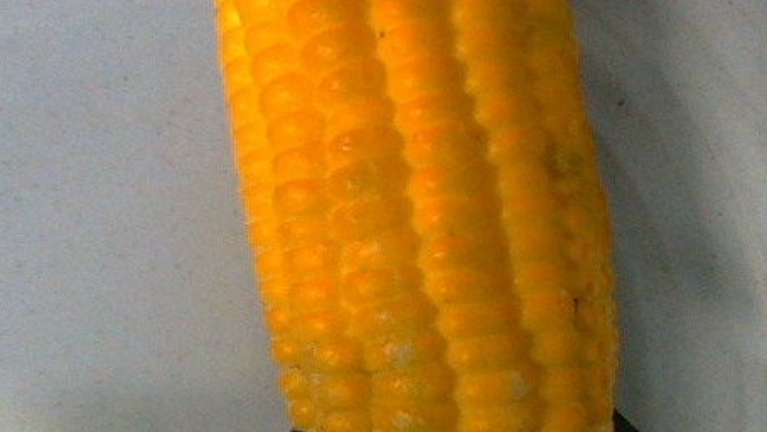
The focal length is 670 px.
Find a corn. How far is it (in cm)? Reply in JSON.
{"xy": [429, 228], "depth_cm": 6.9}
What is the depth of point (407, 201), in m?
0.069
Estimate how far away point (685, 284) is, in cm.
12.5
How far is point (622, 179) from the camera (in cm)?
12.6
